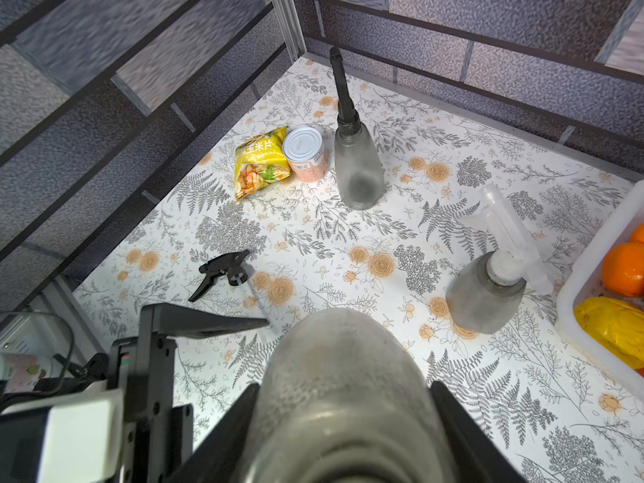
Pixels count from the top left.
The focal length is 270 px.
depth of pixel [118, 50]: 19.3 inches
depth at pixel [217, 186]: 23.2 inches
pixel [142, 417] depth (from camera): 7.1 inches
